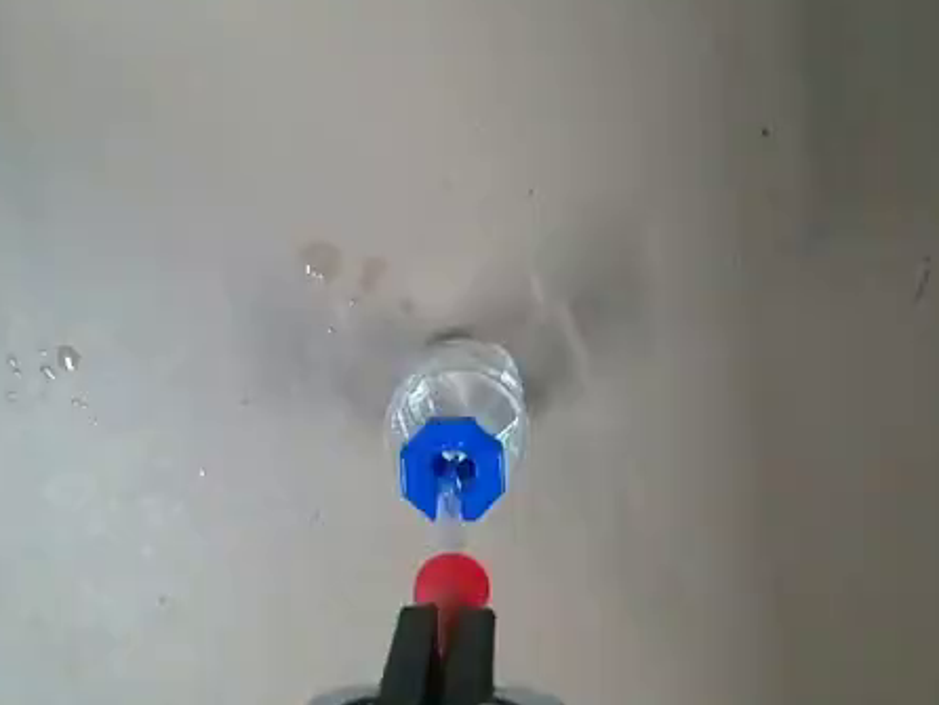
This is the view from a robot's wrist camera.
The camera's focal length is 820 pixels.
The approach depth from the fingertips to the dropper bottle @ x=449, y=434 is about 4.6 in.
Lining my fingers up with the dropper bottle @ x=449, y=434 takes a sideways move of 0.3 in left.
Aiming the end effector at the dropper bottle @ x=449, y=434 requires, in the camera image, a move up.
